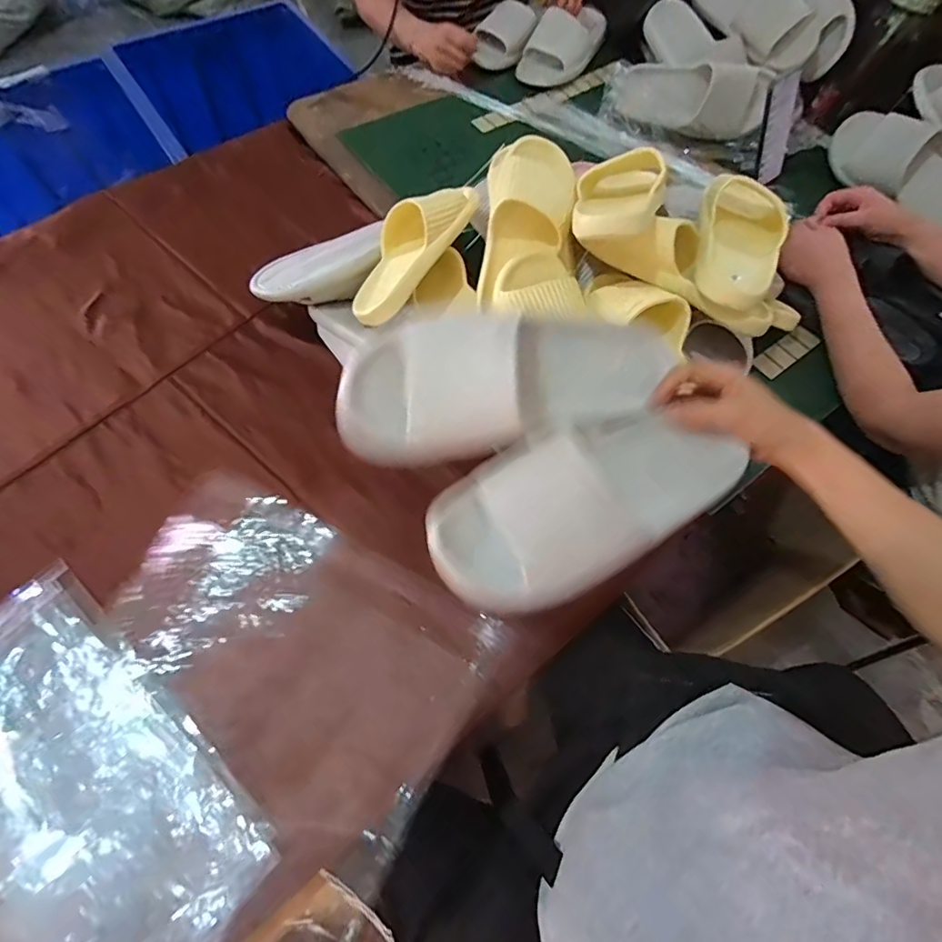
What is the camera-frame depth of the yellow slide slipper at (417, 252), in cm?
65.2
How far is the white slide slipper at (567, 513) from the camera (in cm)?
40.8
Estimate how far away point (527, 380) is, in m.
0.377
